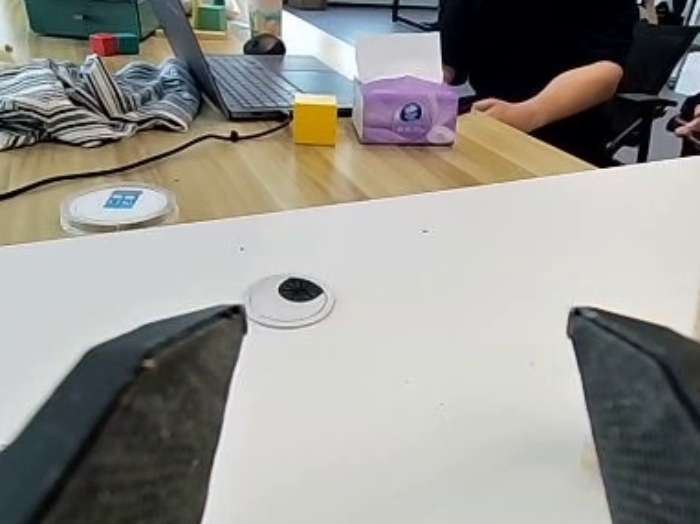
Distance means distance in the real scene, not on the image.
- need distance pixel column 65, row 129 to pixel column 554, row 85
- 79.4 cm.
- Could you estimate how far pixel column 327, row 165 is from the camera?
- 59.4 cm.
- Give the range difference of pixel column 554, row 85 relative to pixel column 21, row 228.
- 54.5 cm.
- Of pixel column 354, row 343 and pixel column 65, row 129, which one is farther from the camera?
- Pixel column 65, row 129.
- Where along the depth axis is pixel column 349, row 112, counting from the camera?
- 75.1 cm.
